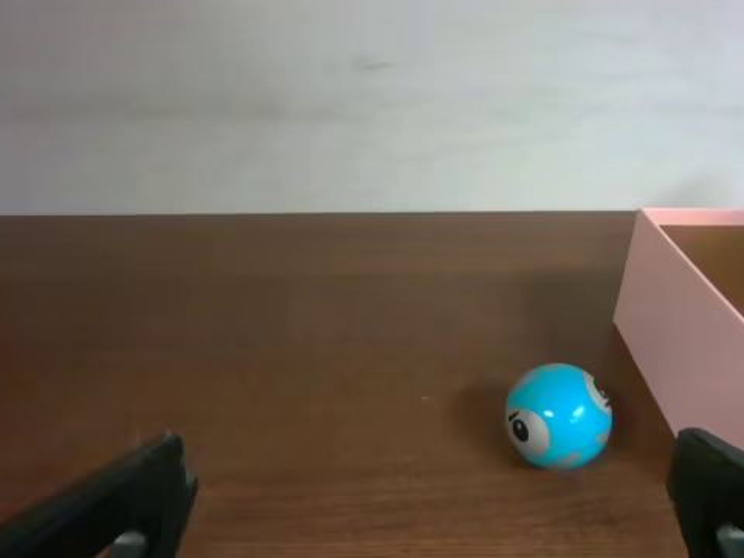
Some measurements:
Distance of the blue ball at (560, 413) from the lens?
26.5 cm
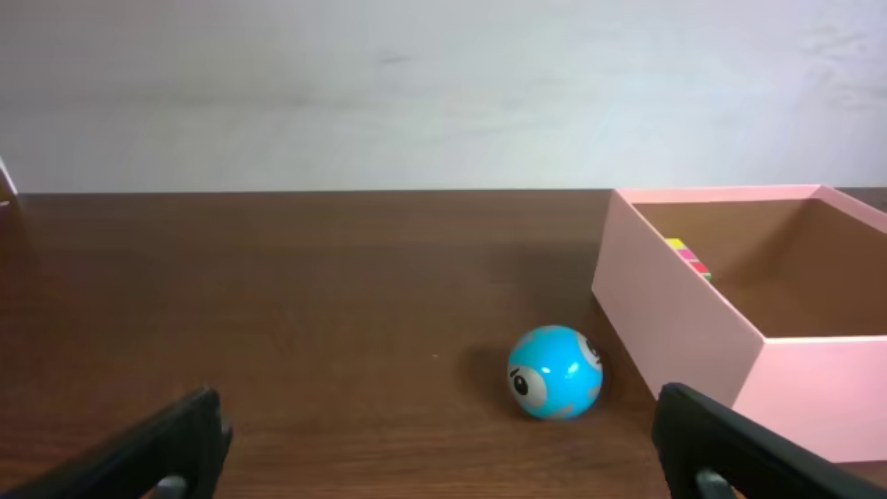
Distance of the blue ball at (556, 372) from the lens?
26.4 cm
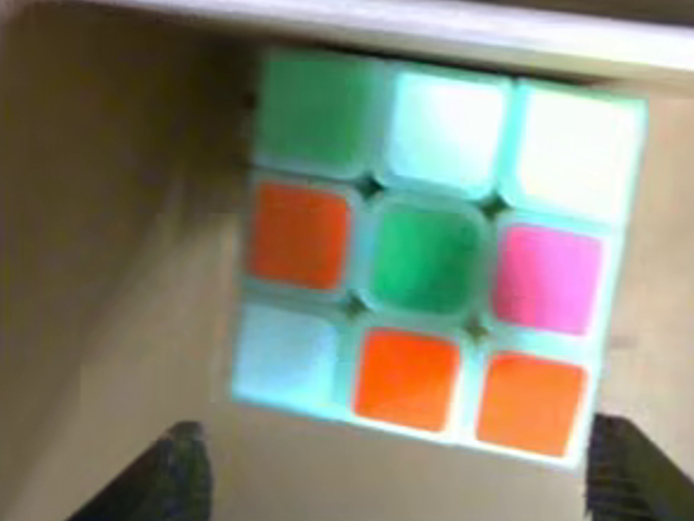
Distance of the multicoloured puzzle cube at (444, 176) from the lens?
11.3 cm
